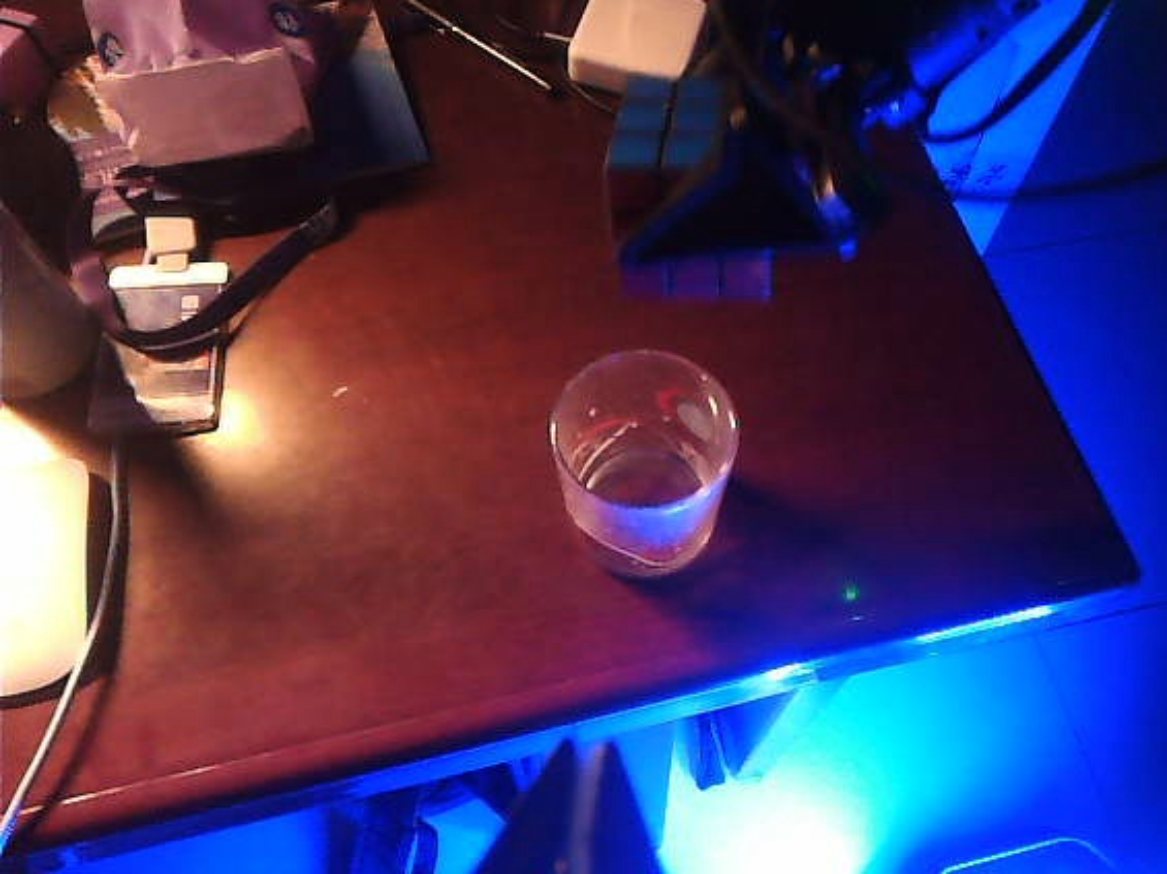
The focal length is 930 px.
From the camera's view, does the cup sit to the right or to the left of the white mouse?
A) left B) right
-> B
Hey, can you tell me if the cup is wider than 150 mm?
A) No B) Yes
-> A
